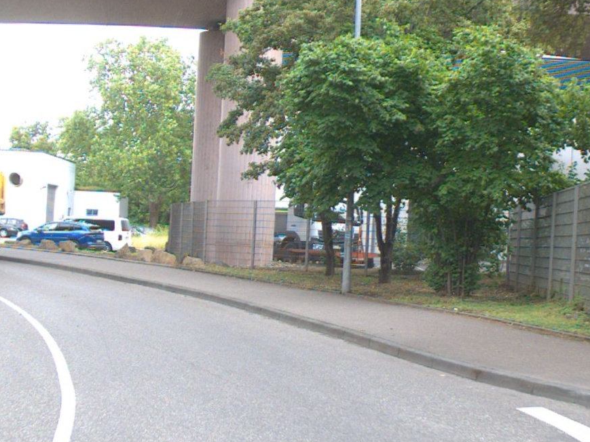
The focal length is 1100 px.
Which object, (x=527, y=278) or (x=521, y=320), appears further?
(x=527, y=278)

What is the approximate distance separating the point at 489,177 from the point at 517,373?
1016cm

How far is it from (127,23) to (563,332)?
3009cm

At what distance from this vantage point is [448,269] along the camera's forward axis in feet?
76.5

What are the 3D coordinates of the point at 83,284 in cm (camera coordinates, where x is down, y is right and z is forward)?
(148, -519, 2733)

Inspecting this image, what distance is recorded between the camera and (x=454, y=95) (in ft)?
66.2

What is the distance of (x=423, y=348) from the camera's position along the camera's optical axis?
42.3 feet

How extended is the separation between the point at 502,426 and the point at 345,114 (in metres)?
12.4

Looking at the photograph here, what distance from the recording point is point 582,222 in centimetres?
1852

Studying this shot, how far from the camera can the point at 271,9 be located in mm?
26224

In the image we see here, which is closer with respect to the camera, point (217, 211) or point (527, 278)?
point (527, 278)

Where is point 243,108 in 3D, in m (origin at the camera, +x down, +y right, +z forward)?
(-2.93, -1.41, 30.13)

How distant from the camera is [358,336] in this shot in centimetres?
1458

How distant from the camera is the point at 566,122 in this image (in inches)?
878

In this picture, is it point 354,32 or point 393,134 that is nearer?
point 393,134

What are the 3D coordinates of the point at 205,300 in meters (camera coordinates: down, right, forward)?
(1.53, -1.80, 22.22)

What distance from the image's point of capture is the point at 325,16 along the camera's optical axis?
24721 mm

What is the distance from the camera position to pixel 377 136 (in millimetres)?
21698

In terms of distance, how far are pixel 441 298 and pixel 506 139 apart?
3.34 m

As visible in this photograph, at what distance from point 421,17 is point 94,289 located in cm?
1115

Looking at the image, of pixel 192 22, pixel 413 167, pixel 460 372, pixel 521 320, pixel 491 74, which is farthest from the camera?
pixel 192 22

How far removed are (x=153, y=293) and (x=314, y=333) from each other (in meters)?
9.12

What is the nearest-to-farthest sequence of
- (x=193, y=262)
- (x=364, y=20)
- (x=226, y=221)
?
(x=364, y=20) → (x=193, y=262) → (x=226, y=221)
